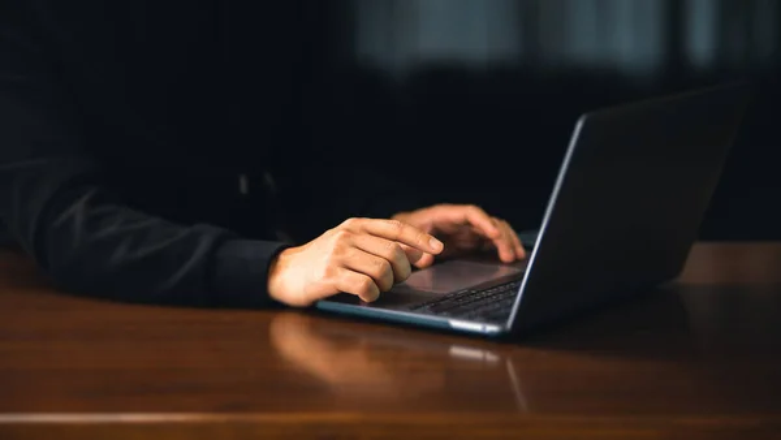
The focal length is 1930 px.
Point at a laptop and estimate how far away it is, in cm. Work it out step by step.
Pixel: (589, 223)
Opposite edges: (339, 313), (745, 110)
Apparent size = √((745 - 339)² + (313 - 110)²) = 454 px
Actual size ≈ 39.4 cm
Depth = focal length · actual size / apparent size = 1930 · 39.4 / 454 = 167.5 cm
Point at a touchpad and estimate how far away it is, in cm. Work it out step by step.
Pixel: (454, 276)
Opposite edges: (393, 287), (518, 268)
Apparent size = √((518 - 393)² + (287 - 268)²) = 126 px
Actual size ≈ 12.1 cm
Depth = focal length · actual size / apparent size = 1930 · 12.1 / 126 = 185.3 cm
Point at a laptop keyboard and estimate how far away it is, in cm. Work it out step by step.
Pixel: (474, 303)
Opposite edges: (411, 310), (514, 298)
Apparent size = √((514 - 411)² + (310 - 298)²) = 104 px
Actual size ≈ 9.1 cm
Depth = focal length · actual size / apparent size = 1930 · 9.1 / 104 = 168.9 cm
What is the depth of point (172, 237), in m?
1.80
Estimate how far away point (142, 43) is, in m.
2.13
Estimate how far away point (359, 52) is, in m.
2.48
